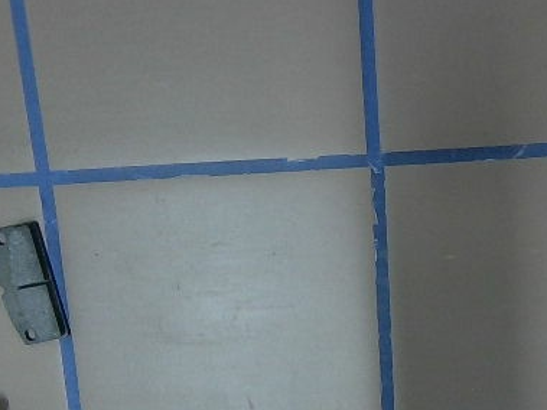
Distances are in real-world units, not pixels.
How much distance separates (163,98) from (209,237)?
0.337 ft

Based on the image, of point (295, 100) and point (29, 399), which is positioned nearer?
point (295, 100)

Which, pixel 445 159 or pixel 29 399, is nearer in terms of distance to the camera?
pixel 445 159

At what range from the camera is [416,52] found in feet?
1.521

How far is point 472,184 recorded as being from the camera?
1.545 feet

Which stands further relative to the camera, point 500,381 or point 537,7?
point 500,381

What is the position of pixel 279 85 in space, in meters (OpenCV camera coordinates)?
(0.005, -0.083, 0.475)

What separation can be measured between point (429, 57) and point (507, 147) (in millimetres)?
85

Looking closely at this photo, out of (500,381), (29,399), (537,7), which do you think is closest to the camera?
(537,7)

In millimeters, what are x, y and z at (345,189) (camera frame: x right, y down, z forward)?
(52, -11, 480)

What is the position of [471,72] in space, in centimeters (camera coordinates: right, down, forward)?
(13.8, -9.2, 46.2)

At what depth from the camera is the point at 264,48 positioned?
1.552 ft

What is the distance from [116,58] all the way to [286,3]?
0.124m

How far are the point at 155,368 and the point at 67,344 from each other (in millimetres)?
68

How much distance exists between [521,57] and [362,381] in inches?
10.33

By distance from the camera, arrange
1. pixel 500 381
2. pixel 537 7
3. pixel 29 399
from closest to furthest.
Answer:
pixel 537 7, pixel 500 381, pixel 29 399

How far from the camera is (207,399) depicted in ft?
1.671

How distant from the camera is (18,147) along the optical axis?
1.636 ft

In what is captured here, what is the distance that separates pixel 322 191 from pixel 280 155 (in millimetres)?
39

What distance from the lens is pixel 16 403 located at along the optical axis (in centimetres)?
52.4

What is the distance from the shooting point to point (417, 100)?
1.533 ft

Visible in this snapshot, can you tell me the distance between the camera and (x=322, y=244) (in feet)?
1.596

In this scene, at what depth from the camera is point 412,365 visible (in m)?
0.491
